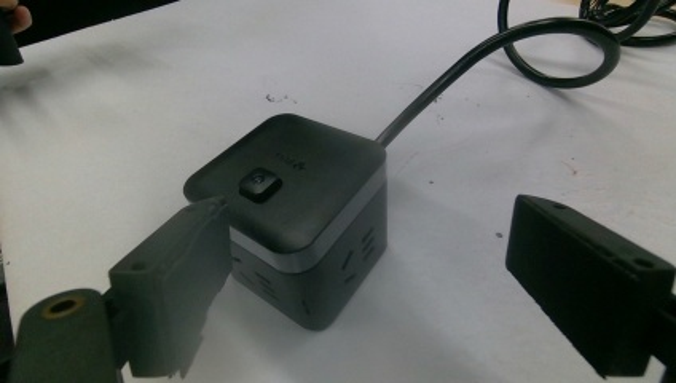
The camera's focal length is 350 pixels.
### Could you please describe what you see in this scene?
A dark cube-shaped power strip with a button on top sits on a pale surface, with a cable trailing away from it and coiling at the upper right. Two dark gripper fingers reach in from the left and right sides of the view. Part of a person's hand is just visible in the upper left corner.

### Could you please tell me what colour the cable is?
The cable is black.

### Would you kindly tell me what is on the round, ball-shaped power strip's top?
The power strip is actually cube-shaped rather than round, and it has a button on its top.

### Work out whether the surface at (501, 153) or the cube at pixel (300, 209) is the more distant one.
The surface at (501, 153)

